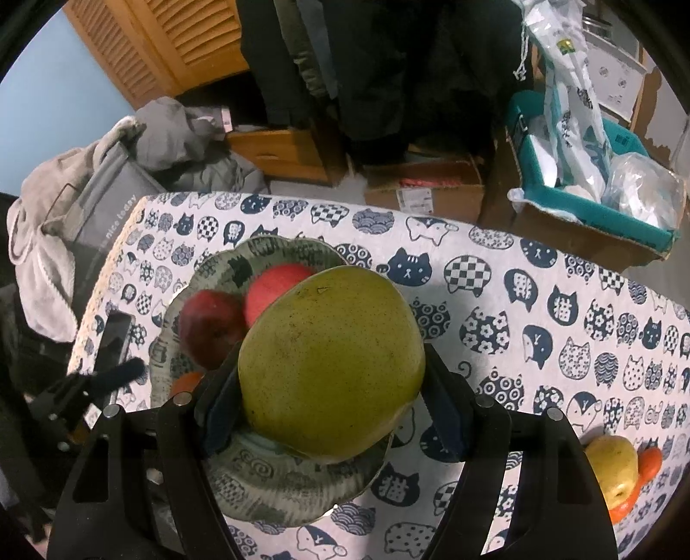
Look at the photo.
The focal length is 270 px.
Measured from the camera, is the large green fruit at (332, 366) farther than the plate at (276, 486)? no
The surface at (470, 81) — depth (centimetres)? approximately 29.7 cm
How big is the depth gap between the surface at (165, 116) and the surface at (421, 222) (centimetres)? approximately 27.3 cm
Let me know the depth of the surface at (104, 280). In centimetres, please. approximately 34.4 cm
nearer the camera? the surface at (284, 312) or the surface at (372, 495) the surface at (284, 312)
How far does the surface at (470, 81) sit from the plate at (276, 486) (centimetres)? approximately 58.5 cm
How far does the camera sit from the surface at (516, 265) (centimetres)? approximately 18.5 cm
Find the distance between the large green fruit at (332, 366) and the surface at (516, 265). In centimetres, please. approximately 19.3 cm
